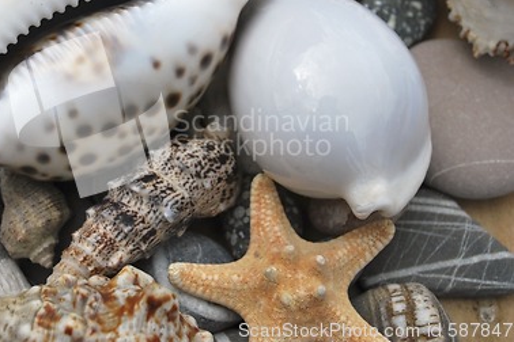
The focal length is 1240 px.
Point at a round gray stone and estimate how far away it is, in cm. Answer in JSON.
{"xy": [193, 255], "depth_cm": 26.9}
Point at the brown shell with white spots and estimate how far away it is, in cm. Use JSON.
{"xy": [154, 205], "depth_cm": 26.0}
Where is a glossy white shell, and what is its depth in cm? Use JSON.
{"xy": [328, 99], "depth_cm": 25.5}
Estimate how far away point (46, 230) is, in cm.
26.5
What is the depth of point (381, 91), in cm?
25.6
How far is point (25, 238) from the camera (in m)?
0.26
